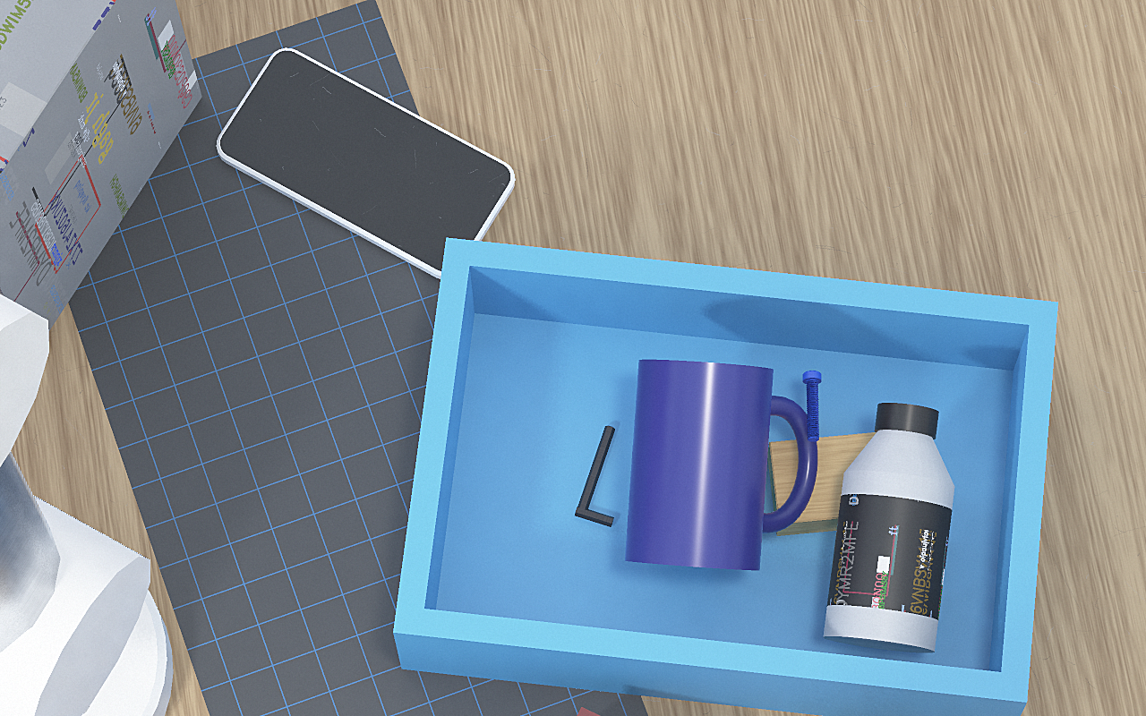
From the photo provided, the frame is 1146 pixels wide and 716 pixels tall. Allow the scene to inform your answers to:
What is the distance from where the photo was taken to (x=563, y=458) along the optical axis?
181.7 cm

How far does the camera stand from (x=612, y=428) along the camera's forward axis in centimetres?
181.7

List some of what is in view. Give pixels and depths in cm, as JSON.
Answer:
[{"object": "bottle", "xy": [892, 537], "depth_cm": 172.6}, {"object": "phone", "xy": [363, 160], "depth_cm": 186.2}]

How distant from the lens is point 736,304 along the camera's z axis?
1782 mm

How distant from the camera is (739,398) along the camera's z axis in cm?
172.1

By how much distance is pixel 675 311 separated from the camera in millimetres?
1803

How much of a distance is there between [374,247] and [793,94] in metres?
0.231

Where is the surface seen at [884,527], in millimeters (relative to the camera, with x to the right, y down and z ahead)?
(148, 81, 1728)

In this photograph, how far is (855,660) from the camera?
170.9 cm

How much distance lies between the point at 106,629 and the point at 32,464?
21.0 cm

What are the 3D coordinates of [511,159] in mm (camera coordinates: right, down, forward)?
(-32, -102, 1871)

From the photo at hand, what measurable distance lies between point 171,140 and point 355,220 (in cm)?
10.7

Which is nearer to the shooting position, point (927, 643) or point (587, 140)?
point (927, 643)

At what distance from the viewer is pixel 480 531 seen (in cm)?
180.5

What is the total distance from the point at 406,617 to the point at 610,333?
20.5 centimetres

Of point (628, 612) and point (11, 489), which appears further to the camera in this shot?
point (628, 612)

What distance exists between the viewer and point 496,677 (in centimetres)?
177.9

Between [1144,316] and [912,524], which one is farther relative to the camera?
[1144,316]
